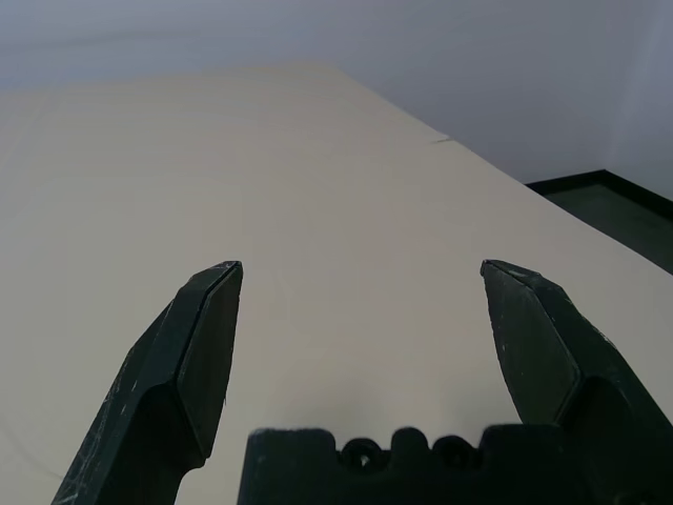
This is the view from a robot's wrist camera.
Query: camera to point (x=221, y=285) distance pls
Result: 10.0 centimeters
Query: camera to point (x=370, y=188) distance pls
Result: 38.0 centimeters
Query: camera to point (x=385, y=316) distance pls
Result: 24.2 centimeters
Query: camera to point (x=358, y=457) distance pls
Result: 6.0 centimeters
Query: camera to point (x=462, y=29) distance pls
Result: 108.7 centimeters
